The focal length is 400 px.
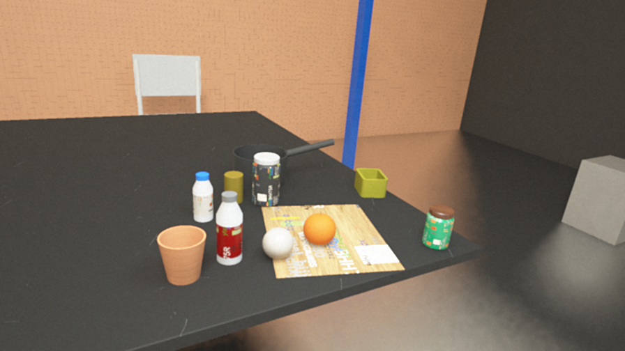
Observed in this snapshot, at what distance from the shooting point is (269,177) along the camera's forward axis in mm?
1054

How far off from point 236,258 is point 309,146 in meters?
0.552

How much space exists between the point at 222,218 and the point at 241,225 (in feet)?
0.143

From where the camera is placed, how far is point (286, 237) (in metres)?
0.835

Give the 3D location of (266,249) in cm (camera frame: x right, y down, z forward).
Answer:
(-9.6, 15.5, 83.4)

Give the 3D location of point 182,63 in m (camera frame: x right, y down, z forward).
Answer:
(-0.870, -0.749, 2.666)

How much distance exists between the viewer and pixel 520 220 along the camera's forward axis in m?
2.643

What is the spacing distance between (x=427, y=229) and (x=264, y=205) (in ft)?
1.406

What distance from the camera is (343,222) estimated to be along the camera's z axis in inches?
40.99

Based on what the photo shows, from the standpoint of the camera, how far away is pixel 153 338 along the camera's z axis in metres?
0.629

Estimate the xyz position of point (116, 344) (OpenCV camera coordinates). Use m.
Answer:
(-0.301, 0.260, 0.612)

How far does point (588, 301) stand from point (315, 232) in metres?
1.683

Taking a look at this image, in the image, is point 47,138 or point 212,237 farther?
point 47,138

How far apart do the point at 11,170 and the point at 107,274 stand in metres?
0.692

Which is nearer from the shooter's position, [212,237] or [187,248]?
[187,248]

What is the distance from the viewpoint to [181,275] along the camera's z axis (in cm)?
74.4

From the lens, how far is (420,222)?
3.532 ft

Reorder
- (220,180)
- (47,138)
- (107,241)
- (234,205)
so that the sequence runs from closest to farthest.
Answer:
1. (234,205)
2. (107,241)
3. (220,180)
4. (47,138)

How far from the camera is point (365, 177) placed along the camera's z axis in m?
1.283

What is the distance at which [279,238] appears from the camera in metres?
0.828

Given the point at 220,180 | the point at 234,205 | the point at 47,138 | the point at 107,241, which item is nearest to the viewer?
the point at 234,205

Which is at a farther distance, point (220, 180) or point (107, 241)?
point (220, 180)

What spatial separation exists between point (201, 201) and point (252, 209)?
151 millimetres
